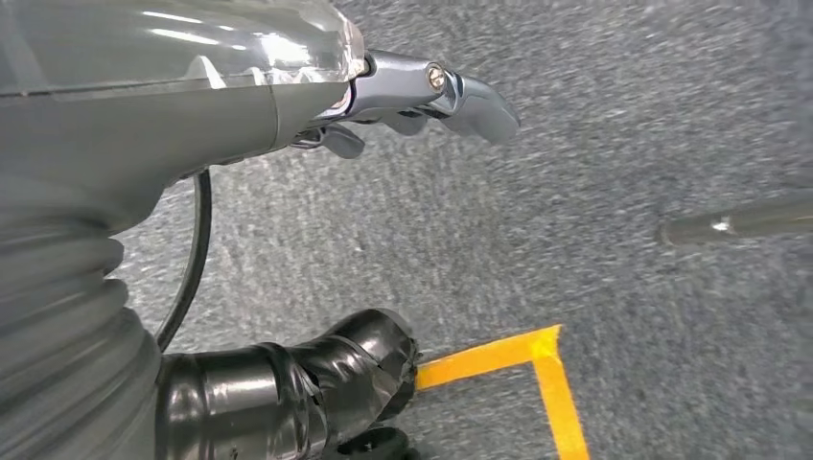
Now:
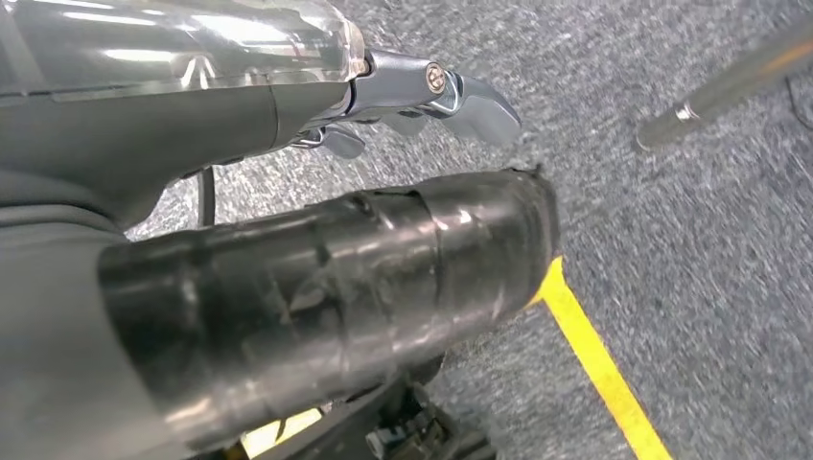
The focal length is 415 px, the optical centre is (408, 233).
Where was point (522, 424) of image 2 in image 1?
out of view
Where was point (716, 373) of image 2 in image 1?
out of view
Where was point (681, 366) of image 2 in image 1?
out of view
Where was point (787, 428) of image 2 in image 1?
out of view
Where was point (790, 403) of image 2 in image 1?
out of view
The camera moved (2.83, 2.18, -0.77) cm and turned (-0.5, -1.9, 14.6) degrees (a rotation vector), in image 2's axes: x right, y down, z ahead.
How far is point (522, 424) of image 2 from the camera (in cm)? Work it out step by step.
Match in image 1: out of view, so can't triangulate
Estimated depth ≈ 41.4 cm
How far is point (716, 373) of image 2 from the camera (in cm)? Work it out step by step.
Match in image 1: out of view, so can't triangulate
Estimated depth ≈ 39.3 cm
